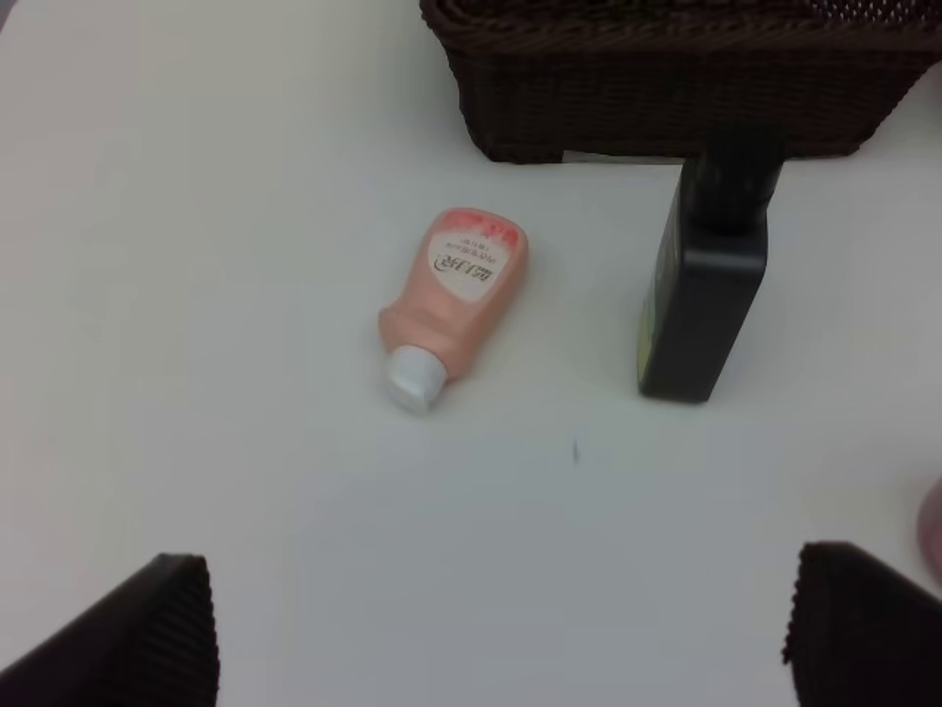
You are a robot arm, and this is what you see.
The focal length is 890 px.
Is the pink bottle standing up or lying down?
Lying down

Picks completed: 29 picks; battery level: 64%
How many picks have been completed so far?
29 picks

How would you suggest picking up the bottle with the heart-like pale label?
Grip it gently across its body

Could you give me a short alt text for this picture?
A gripper reaches over a white table holding two bottles and a dark woven basket.

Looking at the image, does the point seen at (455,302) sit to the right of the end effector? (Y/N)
N.

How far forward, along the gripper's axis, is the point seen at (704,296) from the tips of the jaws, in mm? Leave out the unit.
238

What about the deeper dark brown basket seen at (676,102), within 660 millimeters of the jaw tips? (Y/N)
Y.

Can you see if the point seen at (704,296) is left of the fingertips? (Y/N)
N.

